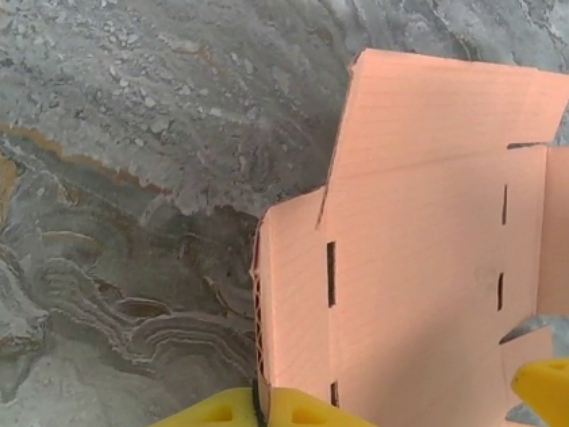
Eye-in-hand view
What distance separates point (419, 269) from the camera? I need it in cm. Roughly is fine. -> Around 20 cm.
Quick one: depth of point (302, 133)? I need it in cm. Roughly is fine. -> Roughly 20 cm from the viewpoint.
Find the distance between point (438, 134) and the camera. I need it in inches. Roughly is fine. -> Around 7 in.
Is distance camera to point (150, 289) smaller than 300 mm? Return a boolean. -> True
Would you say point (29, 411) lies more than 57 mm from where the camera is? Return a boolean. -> True
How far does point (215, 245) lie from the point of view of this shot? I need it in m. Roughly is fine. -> Roughly 0.17 m.
